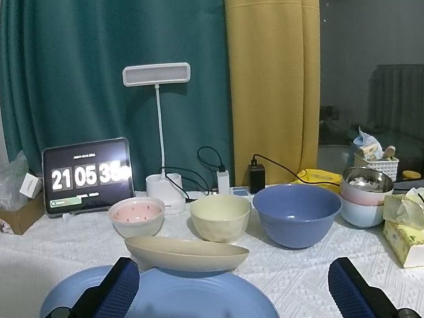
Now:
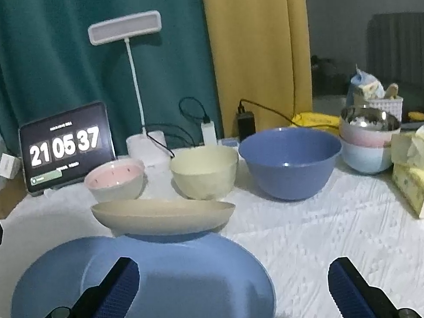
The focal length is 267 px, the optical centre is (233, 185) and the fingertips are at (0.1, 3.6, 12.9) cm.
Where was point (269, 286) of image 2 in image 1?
[276, 317]
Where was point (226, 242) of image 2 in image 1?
[238, 280]
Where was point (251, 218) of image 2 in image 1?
[260, 261]
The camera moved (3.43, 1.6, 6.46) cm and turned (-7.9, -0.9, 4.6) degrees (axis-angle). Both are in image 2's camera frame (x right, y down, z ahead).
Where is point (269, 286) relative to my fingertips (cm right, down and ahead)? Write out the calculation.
Same point in image 1: (276, 317)
Lens distortion: too large to triangulate
Depth by eye ≈ 26.1 cm
Right of the camera ≈ 3.8 cm
Down from the camera ≈ 10.4 cm
Offset = (right, down, depth) - fingertips = (3.8, 10.4, 26.1) - (0.1, 3.6, 12.9) = (3.7, 6.8, 13.2) cm
Between the fingers? no
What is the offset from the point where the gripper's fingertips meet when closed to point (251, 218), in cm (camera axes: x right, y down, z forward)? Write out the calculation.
Same point in image 1: (260, 261)
Lens distortion: small
Without the rotation = (260, 261) rotated by (7.9, 0.9, -4.6) degrees = (268, 220)
Shift in x = 268 - 251 = 17 px
Pixels from centre = 268 - 233 = 35 px
Depth = (focal length * move right - pixels from centre * move ahead) / shift = (267 * 3.43 - 35 * 6.46) / 17 = (915.81 - 226.1) / 17 = 689.71 / 17 = 40.6 cm
Right of the camera = (x - centre x) * depth / focal length = (251 - 233) * 40.6 / 267 = 2.7 cm
Down from the camera = (y - centre y) * depth / focal length = (218 - 185) * 40.6 / 267 = 5.0 cm
Offset = (right, down, depth) - fingertips = (2.7, 5.0, 40.6) - (0.1, 3.6, 12.9) = (2.6, 1.4, 27.7) cm
Between the fingers? no
